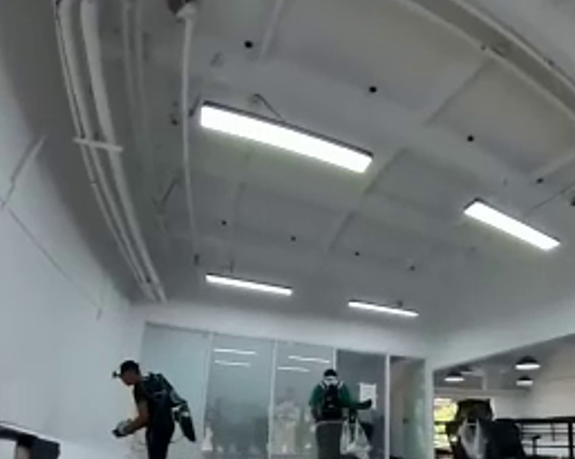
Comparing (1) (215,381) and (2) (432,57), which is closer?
(2) (432,57)

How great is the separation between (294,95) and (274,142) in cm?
84.2

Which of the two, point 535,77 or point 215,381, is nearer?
point 535,77

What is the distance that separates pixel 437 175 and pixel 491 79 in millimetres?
1261

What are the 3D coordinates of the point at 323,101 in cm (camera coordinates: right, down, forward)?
(24.7, -106.7, 297.9)

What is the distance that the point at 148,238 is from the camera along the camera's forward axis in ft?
18.133

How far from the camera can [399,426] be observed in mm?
4992

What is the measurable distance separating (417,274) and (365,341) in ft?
5.439

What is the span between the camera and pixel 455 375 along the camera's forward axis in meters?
4.822

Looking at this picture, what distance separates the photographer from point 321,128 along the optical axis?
3.261 meters

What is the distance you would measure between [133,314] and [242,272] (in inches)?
71.05

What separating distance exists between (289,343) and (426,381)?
241.1cm

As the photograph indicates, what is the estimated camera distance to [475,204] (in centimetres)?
241.5

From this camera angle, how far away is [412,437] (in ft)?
15.386

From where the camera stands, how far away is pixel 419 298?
6111 millimetres

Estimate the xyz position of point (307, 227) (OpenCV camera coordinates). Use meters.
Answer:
(0.269, -0.034, 4.894)

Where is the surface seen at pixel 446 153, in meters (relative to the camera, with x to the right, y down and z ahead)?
(1.414, -0.788, 3.046)

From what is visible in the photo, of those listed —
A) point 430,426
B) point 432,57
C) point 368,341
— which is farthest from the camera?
point 368,341

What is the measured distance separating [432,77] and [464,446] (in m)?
2.824

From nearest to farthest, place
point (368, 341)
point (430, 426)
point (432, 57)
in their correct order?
point (432, 57), point (430, 426), point (368, 341)

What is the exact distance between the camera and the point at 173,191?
455.5cm

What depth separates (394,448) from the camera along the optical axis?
4.887 m
